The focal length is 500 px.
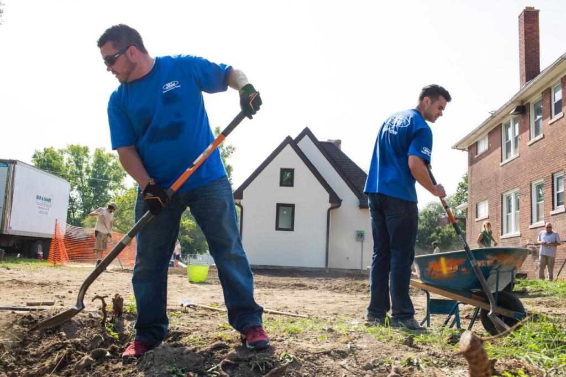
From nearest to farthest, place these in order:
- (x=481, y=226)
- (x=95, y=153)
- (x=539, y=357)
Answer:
(x=539, y=357) < (x=481, y=226) < (x=95, y=153)

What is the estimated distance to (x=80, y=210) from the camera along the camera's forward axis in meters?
77.9

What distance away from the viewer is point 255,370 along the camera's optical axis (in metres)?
2.67

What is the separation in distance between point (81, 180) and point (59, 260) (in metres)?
64.4

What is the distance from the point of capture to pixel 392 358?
9.62 ft

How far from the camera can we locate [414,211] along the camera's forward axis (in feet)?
14.0

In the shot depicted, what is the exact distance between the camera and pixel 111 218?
45.6 ft

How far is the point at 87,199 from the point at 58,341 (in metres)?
79.7

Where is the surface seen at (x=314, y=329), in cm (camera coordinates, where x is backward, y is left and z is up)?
(-369, -23, -104)

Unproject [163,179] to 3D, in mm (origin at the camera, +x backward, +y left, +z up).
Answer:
(-3301, 790, 60)

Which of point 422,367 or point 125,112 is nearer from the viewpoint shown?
point 422,367

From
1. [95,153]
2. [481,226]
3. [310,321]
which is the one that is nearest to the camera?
[310,321]

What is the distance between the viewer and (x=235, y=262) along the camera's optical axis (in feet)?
10.5

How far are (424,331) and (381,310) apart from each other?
0.53 metres

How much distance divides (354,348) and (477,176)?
71.6 feet

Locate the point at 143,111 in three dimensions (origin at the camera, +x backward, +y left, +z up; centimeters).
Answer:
(-319, 89, 49)

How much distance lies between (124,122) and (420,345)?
246 centimetres

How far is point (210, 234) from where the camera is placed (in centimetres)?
323

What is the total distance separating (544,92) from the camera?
656 inches

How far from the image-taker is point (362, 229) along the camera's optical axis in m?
24.5

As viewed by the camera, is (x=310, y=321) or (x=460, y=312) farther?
(x=460, y=312)

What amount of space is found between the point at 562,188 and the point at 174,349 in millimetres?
15519
